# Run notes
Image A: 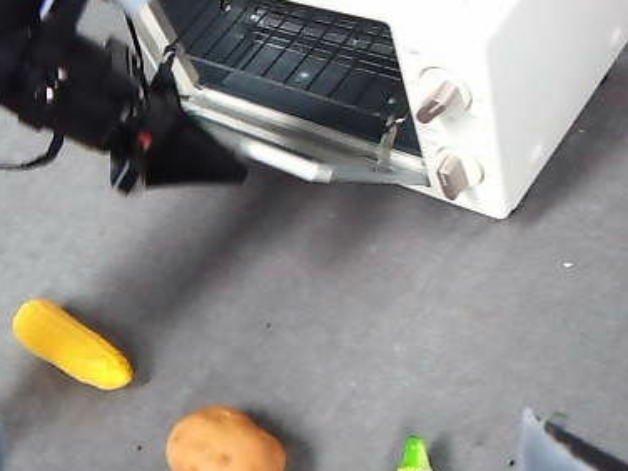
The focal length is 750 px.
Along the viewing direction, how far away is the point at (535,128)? About 544 mm
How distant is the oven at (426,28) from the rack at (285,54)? About 280 mm
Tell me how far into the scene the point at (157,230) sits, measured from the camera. About 701 mm
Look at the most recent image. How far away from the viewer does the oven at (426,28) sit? About 457 mm
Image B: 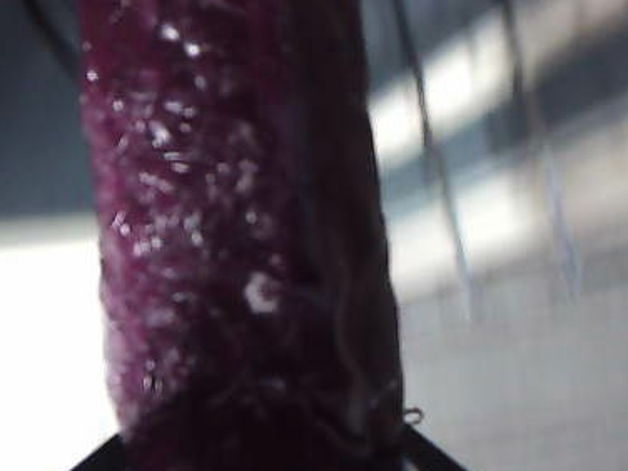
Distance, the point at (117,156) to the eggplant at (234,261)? About 20 mm
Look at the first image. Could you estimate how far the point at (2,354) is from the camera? About 667 mm
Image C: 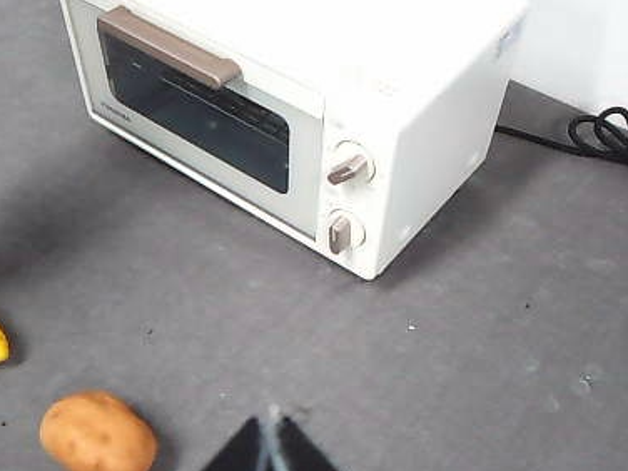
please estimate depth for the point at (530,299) About 700 mm
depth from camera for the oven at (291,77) About 579 mm
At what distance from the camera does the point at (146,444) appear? About 539 mm
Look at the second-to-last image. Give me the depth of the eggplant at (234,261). About 93 mm
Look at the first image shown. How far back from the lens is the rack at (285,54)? About 716 mm
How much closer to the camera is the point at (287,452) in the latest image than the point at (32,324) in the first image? 524 mm
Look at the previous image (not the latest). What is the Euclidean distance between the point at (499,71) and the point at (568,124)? About 25 mm
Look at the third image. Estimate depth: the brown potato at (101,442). About 526 mm
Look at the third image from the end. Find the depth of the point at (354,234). About 634 mm
